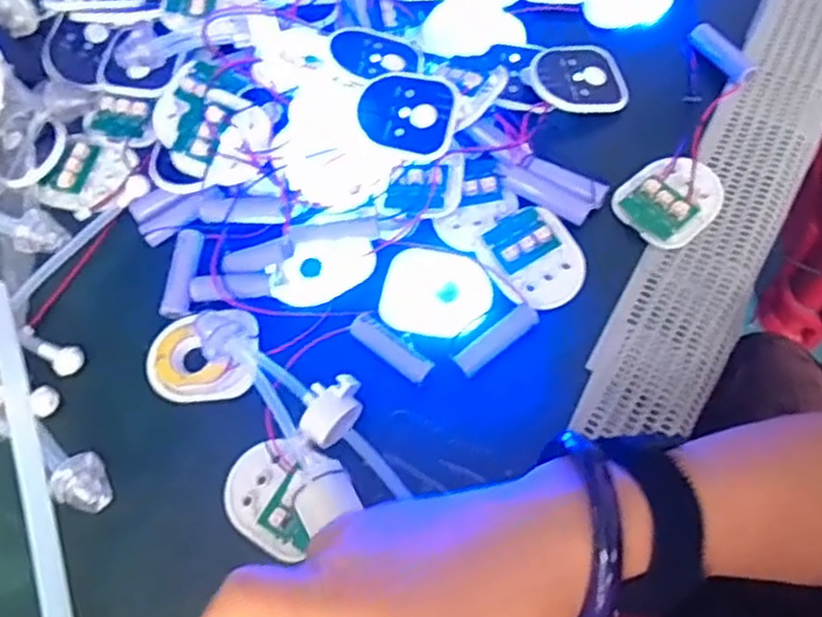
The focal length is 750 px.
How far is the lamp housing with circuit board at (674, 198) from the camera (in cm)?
41.8
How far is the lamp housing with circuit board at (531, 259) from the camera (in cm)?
40.7
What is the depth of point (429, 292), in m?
0.402
